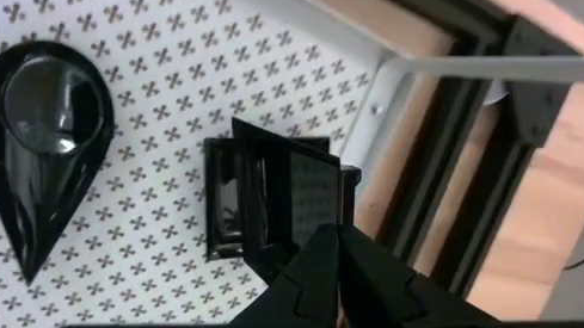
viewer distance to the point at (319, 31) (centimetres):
20
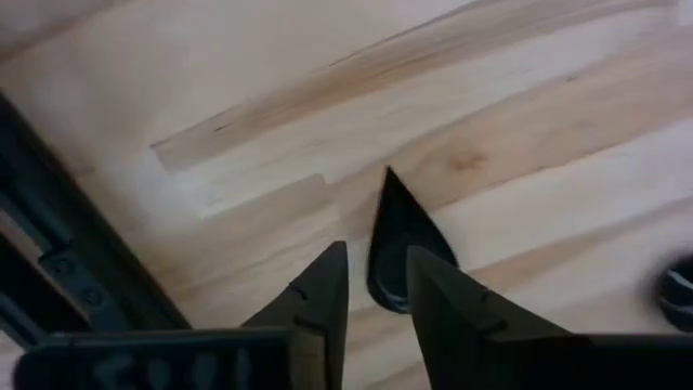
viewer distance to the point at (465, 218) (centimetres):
19
